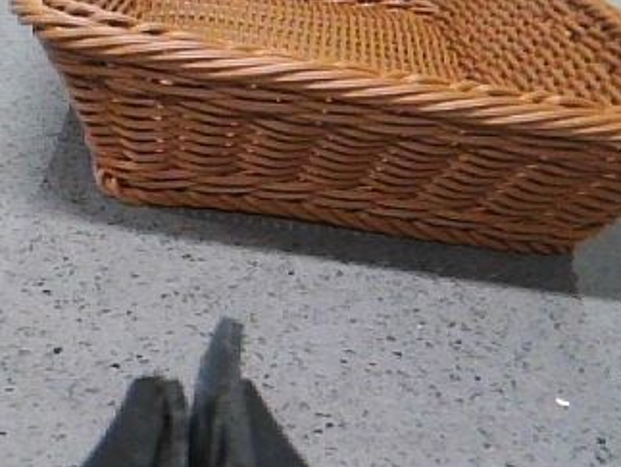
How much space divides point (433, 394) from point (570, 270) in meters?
0.108

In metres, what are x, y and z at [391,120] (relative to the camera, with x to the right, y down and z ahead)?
(0.024, -0.034, 0.283)

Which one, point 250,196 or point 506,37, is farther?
point 506,37

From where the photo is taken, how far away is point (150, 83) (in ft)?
0.893

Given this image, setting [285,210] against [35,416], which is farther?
[285,210]

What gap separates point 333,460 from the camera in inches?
8.90

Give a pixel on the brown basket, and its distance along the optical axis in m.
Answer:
(354,139), 0.292 m

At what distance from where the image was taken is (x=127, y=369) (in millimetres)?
238

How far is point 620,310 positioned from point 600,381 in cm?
5.0

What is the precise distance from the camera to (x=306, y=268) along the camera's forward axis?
1.002 ft

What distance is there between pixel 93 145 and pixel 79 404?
0.111 metres

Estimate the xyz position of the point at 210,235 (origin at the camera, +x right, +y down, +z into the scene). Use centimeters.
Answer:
(-3.3, 0.1, 31.1)

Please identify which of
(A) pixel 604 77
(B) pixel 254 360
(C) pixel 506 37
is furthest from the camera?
(C) pixel 506 37

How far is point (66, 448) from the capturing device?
0.208 meters

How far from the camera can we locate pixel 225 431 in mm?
99

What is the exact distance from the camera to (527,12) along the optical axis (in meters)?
0.484

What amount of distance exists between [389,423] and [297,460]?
5.98 inches

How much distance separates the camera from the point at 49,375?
22.9 cm
